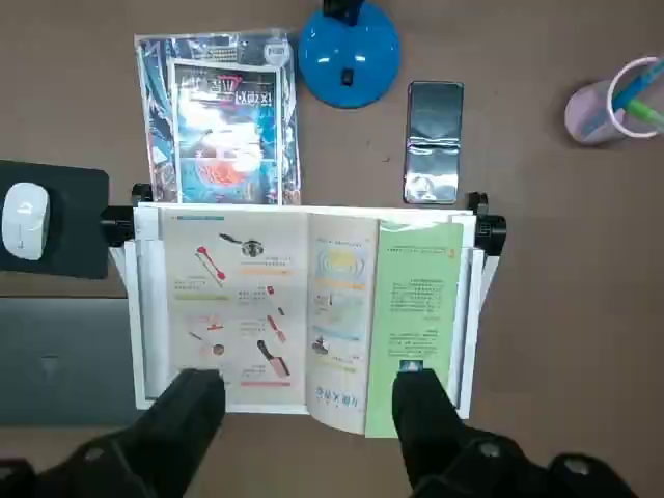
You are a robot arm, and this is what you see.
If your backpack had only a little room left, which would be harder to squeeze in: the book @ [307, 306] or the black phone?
the book
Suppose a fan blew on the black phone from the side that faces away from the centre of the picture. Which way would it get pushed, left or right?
left
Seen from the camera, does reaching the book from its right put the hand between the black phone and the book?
yes
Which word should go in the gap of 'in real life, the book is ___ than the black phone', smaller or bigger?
bigger
